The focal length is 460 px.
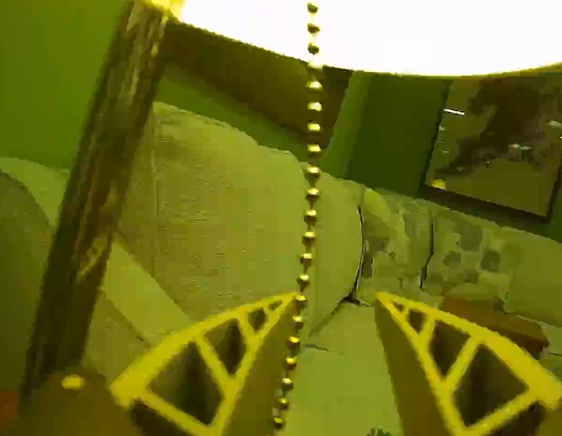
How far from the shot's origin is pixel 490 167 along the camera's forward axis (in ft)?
8.189

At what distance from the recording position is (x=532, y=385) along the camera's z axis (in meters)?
0.074

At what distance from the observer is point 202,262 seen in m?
0.624

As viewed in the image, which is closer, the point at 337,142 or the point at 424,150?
the point at 337,142

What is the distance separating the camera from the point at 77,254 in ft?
0.301

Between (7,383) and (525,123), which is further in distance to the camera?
(525,123)

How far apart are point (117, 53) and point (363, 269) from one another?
1654 millimetres

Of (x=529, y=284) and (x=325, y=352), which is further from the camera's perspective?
(x=529, y=284)

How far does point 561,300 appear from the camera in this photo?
2.028 m

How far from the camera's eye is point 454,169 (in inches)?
101.13

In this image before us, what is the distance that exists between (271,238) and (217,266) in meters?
0.175

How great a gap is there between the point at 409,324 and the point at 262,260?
63.1 cm

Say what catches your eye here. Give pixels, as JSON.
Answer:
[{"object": "thin beaded pull string", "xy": [309, 168]}]

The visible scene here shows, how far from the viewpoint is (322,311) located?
1347 millimetres

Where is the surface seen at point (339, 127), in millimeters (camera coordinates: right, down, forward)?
(300, -476, 2361)

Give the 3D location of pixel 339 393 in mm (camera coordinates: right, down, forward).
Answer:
(109, 343, 886)

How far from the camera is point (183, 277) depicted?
1.990 ft

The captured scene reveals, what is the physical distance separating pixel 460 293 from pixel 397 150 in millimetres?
1029
